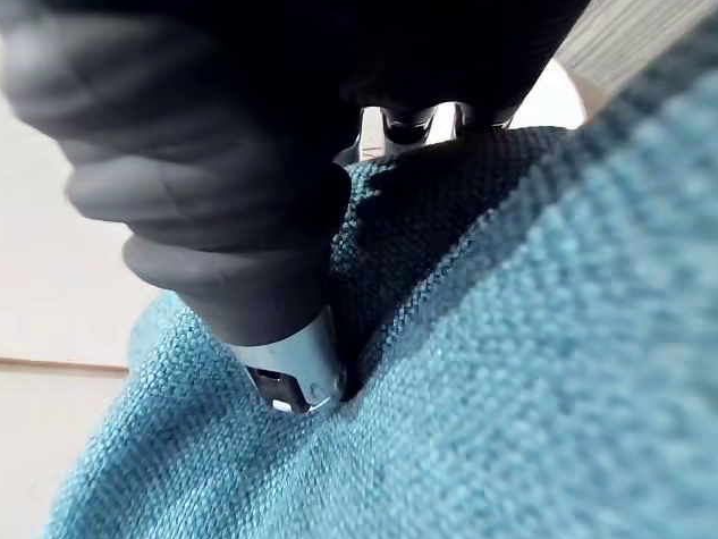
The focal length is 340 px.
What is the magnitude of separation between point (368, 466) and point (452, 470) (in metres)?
0.024

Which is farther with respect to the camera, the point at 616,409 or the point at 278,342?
the point at 278,342

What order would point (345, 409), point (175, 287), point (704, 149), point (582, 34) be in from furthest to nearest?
point (582, 34)
point (345, 409)
point (175, 287)
point (704, 149)

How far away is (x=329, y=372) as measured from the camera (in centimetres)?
8.4

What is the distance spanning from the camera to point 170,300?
106mm

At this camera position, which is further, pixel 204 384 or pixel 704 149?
pixel 204 384

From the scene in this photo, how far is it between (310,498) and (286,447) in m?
0.015

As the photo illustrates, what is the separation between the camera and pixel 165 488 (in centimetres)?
9.1

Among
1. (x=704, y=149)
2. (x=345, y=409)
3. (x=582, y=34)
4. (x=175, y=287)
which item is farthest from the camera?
(x=582, y=34)

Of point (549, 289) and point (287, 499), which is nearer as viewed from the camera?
point (549, 289)

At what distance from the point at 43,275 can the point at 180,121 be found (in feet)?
2.725

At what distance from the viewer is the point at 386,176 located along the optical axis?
93 mm

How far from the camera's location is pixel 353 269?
3.55 inches

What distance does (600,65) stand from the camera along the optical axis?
623mm

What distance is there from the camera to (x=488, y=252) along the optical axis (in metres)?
0.062

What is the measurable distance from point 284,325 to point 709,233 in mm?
67

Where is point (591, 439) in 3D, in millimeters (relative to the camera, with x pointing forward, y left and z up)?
(43, -29, -22)

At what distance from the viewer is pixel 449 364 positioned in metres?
0.063

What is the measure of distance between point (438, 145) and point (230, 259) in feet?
0.211

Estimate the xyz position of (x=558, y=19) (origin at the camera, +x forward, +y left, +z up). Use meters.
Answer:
(0.062, -0.035, 0.043)

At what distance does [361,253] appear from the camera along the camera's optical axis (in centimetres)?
9.0

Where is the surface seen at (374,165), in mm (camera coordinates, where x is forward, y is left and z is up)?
(97, -4, 29)
